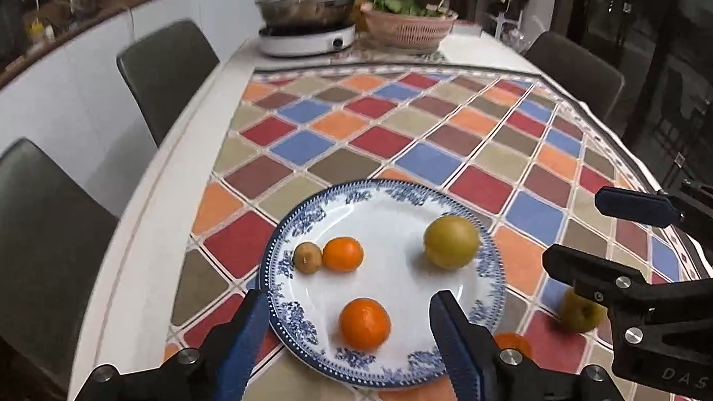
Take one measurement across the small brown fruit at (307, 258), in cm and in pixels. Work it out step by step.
Actual span ≈ 2.8 cm
Edges: (307, 241), (307, 274)
Apparent span = 274 - 241 = 33 px
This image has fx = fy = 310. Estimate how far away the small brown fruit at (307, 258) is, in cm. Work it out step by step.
Distance from the camera = focal length · actual span / apparent span = 310 · 2.8 / 33 = 26.3 cm
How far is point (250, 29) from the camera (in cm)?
157.1
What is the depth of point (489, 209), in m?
0.327
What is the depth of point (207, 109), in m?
0.513
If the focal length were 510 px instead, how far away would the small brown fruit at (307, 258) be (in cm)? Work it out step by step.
Distance from the camera = focal length · actual span / apparent span = 510 · 2.8 / 33 = 43.3 cm
